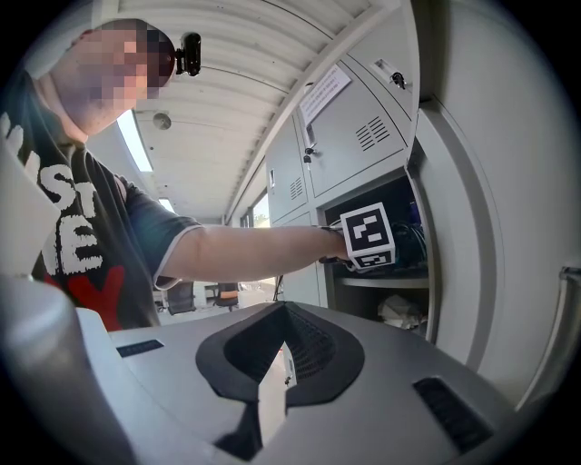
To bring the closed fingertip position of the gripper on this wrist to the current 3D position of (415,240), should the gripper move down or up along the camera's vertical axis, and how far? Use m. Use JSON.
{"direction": "up", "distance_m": 0.037}

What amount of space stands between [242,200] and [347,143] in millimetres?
3004

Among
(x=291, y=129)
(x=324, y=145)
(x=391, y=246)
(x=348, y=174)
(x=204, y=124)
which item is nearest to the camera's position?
(x=391, y=246)

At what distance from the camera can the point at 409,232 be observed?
24.0 centimetres

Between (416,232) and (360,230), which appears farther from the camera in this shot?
(416,232)

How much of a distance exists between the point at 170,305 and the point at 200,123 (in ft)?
9.05

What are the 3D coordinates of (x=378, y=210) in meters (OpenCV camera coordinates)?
(0.126, -0.032, 0.176)

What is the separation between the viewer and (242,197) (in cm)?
288.9

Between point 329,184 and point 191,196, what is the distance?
3.58 metres

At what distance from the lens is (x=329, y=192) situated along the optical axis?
349 millimetres

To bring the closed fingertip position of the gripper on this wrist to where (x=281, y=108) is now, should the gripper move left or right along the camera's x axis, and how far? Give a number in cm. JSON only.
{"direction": "left", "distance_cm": 8.6}

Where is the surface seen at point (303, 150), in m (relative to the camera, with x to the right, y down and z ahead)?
(0.046, -0.286, 0.433)

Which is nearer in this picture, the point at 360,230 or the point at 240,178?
the point at 360,230

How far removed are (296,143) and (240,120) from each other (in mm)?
1557

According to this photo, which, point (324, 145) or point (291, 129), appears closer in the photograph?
point (324, 145)

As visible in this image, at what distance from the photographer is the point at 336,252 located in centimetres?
25.2

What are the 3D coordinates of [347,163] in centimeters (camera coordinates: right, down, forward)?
(13.7, -16.8, 29.6)

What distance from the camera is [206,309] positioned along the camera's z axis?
2806 millimetres

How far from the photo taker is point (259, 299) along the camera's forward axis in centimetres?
152.1

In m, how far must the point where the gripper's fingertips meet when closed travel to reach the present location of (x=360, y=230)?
0.15

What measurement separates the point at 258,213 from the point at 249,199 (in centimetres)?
39.1

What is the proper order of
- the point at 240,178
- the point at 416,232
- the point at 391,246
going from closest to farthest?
1. the point at 391,246
2. the point at 416,232
3. the point at 240,178

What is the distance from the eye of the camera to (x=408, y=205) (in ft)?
1.26

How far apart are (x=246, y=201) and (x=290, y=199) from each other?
9.218 ft

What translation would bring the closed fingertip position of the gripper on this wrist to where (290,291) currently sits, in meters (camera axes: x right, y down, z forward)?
(0.010, 0.173, 0.392)

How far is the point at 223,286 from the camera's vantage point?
8.359 ft

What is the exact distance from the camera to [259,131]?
1.61 m
